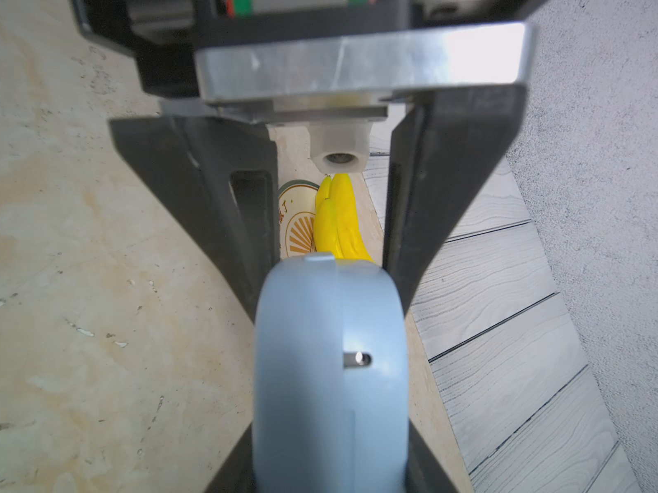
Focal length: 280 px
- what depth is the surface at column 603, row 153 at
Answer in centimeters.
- That's 46.8cm.
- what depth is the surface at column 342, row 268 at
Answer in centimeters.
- That's 8.1cm.
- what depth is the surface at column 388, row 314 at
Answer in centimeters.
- That's 7.0cm.
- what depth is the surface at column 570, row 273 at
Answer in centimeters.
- That's 50.2cm.
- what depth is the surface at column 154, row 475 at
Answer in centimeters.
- That's 18.0cm.
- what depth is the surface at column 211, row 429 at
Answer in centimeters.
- That's 21.5cm.
